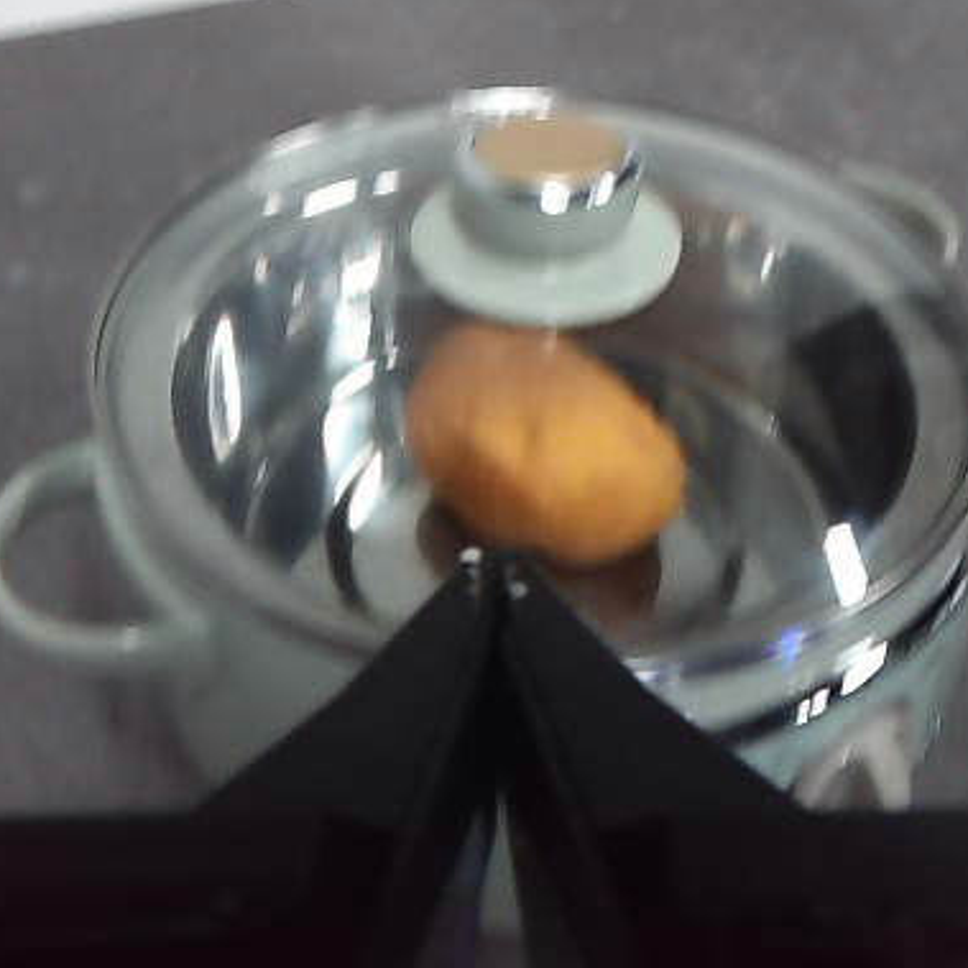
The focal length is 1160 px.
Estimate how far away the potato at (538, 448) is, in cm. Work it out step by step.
Real span ≈ 6.6 cm
Edge pixels: (464, 524), (613, 374)
Span in pixels = √((613 − 464)² + (524 − 374)²) = 211 px
Distance from the camera = focal length × real span / span in pixels = 1160 × 6.6 / 211 = 36.3 cm
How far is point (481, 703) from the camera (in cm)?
10.9
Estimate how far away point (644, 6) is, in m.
0.77
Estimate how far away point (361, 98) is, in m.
0.69
